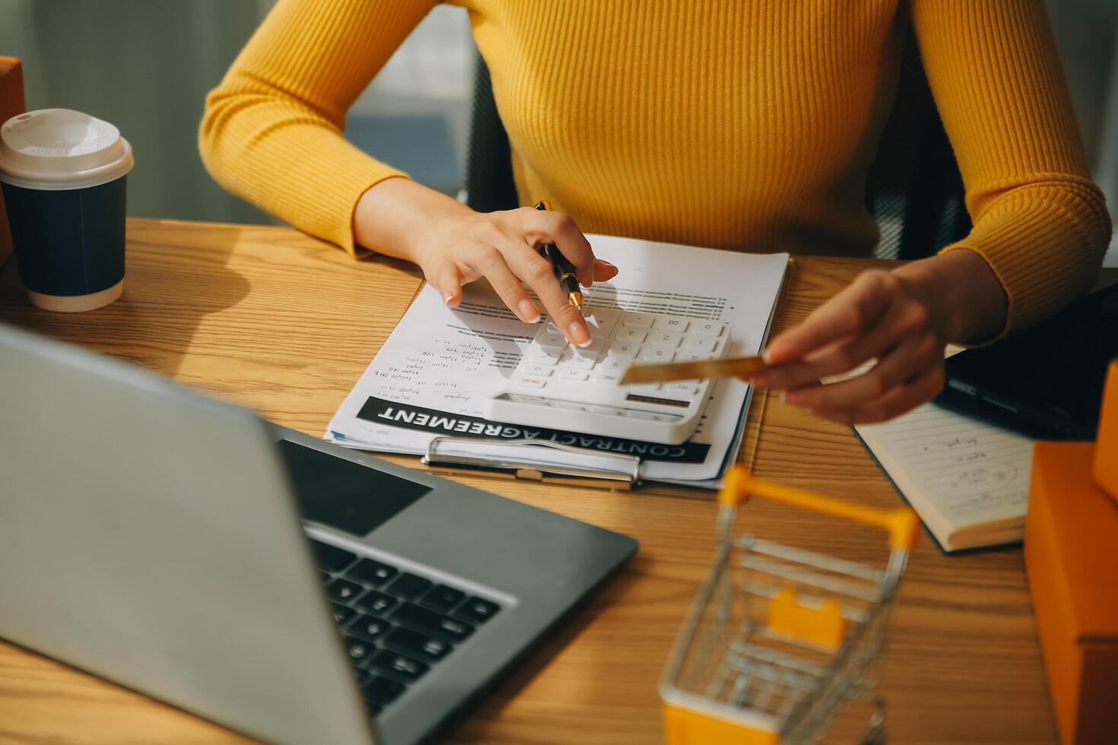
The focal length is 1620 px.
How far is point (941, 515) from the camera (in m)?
0.760
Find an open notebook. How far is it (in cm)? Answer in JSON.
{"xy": [957, 475], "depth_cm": 78.4}
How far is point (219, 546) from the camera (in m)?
0.604
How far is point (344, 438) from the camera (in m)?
0.828
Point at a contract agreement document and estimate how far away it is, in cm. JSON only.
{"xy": [494, 343], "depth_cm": 91.4}
